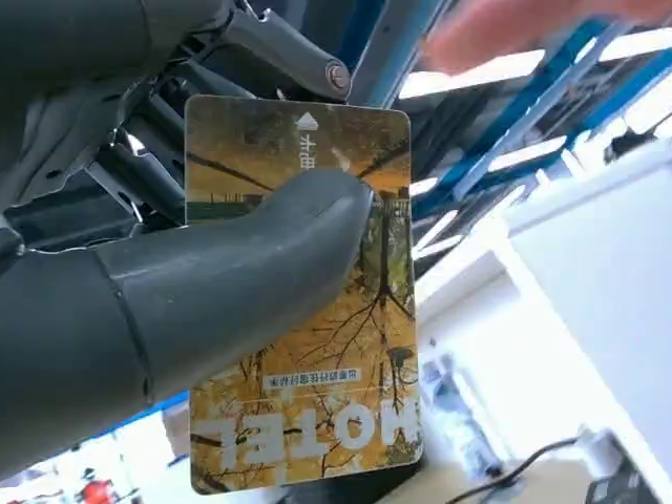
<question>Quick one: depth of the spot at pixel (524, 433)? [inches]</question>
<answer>About 22 inches</answer>
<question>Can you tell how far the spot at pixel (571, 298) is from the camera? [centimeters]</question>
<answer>About 27 centimeters</answer>
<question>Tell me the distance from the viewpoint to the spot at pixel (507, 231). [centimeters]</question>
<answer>About 28 centimeters</answer>
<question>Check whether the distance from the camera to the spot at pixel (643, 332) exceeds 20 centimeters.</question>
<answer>Yes</answer>
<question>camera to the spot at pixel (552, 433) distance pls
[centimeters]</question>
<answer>About 52 centimeters</answer>
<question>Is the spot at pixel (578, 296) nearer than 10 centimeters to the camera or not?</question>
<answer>No</answer>
